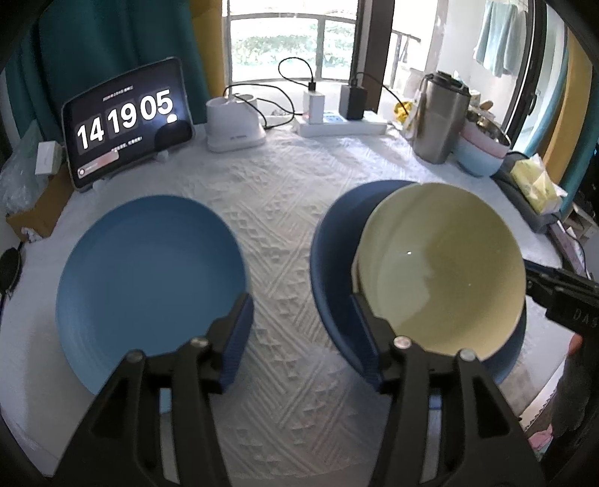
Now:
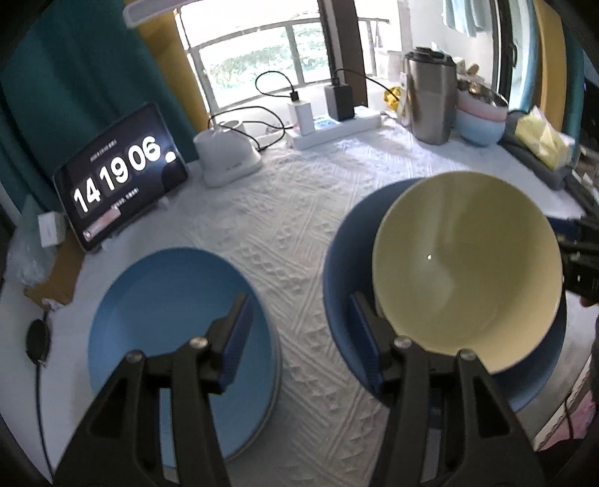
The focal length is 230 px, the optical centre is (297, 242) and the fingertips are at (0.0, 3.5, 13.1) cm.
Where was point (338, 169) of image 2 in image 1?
[336, 162]
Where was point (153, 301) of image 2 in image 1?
[136, 244]
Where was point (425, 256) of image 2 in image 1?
[405, 251]
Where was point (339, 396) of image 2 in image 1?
[299, 365]
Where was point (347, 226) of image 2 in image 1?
[336, 212]
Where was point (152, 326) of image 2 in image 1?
[129, 269]
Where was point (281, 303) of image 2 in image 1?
[258, 268]
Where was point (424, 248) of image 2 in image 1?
[406, 245]
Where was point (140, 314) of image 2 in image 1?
[120, 255]
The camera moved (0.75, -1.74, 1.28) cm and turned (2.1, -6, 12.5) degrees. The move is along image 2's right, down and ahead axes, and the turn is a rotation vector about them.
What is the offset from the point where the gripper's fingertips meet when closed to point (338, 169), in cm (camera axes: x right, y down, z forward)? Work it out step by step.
Match in image 1: (336, 162)
Lens distortion: small
Corrected for the turn = (336, 162) rotated by (-2.1, 6, -12.5) degrees = (343, 161)
Parallax in y = 161 − 169 = -8 px, too small to triangulate
Depth by eye ≈ 31.2 cm
Right of the camera ≈ 5.8 cm
Down from the camera ≈ -10.2 cm
From the fingertips = (right, down, depth) − fingertips = (5.8, -10.2, 31.2) − (0.0, 3.5, 13.1) = (5.8, -13.7, 18.1) cm
Between the fingers? no
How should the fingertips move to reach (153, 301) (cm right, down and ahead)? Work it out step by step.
Match in image 1: (136, 244)
Lens distortion: too large to triangulate
Depth by eye ≈ 19.1 cm
Right of the camera ≈ -14.4 cm
Down from the camera ≈ 5.9 cm
From the fingertips = (right, down, depth) − fingertips = (-14.4, 5.9, 19.1) − (0.0, 3.5, 13.1) = (-14.4, 2.4, 6.0) cm
Between the fingers? no
